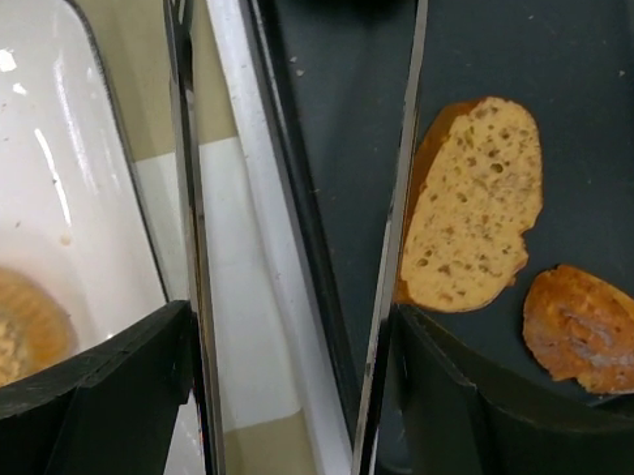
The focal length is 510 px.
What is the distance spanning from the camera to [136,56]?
0.221m

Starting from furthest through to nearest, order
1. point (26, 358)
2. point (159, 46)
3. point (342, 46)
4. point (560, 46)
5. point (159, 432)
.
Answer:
point (560, 46), point (342, 46), point (159, 46), point (26, 358), point (159, 432)

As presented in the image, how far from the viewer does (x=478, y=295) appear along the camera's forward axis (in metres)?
0.259

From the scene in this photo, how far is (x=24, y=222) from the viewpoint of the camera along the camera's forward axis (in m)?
0.217

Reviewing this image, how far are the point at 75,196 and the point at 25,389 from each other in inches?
6.00

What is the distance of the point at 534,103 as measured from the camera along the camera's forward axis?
27.9 cm

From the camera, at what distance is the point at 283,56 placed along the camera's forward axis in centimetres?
24.2

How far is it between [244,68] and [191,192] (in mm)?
63

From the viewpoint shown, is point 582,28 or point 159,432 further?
point 582,28

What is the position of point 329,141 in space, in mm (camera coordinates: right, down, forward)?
(6, -47, 254)

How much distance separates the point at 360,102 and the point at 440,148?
0.149ft

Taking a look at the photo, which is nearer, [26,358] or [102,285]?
[26,358]

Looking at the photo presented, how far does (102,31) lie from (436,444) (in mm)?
210

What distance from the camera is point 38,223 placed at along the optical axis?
0.715ft

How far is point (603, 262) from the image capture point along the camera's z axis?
302mm

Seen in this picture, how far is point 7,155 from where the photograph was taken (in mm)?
212

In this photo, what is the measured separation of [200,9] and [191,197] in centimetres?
8.3

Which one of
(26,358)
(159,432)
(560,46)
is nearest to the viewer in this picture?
(159,432)

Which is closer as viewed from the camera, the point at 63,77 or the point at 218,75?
the point at 63,77

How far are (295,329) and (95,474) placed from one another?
0.176m

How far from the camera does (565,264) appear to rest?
0.296m

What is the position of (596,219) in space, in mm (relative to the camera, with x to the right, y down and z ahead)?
(162, -10, 297)

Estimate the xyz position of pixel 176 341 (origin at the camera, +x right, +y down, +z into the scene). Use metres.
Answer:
(-0.037, 0.027, 0.133)
